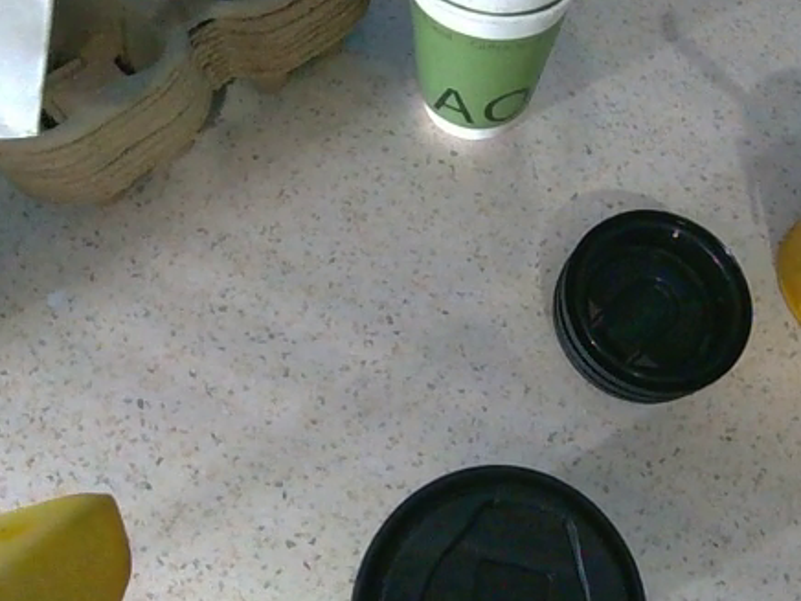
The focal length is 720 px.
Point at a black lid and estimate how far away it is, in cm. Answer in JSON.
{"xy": [496, 587], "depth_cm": 20.4}
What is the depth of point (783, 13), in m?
0.47
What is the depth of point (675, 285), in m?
0.35
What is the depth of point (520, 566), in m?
0.21
